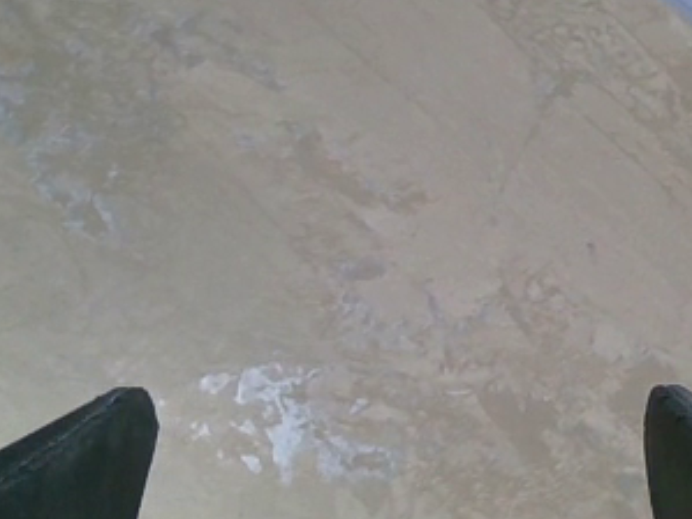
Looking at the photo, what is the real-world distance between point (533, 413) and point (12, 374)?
0.647ft

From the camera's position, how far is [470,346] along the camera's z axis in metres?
0.373

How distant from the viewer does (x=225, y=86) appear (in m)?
0.401

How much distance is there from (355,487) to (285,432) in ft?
0.107

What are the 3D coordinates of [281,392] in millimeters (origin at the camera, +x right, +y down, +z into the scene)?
(-23, 50, 343)

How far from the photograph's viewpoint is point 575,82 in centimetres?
46.2

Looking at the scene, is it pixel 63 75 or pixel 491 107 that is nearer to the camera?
pixel 63 75

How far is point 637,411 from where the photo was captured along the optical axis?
1.244 feet

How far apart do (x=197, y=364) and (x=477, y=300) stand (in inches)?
4.77

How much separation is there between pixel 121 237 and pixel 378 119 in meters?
0.130

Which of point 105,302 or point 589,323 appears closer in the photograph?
point 105,302

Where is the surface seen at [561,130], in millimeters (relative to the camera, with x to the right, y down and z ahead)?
(108, -64, 443)

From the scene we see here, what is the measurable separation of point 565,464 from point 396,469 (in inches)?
2.85

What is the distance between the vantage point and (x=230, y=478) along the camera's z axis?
324mm

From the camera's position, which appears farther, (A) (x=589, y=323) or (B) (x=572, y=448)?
(A) (x=589, y=323)

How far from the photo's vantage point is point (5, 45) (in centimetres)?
38.1

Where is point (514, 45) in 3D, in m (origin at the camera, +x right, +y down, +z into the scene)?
(0.088, -0.112, 0.463)

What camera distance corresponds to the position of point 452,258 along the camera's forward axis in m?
0.391

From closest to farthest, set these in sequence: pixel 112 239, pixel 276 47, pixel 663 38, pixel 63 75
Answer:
pixel 112 239 < pixel 63 75 < pixel 276 47 < pixel 663 38

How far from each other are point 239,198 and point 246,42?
0.083 m

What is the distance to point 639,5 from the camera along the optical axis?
1.665 feet

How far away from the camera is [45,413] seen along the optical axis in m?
0.318

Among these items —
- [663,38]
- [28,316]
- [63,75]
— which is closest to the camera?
[28,316]
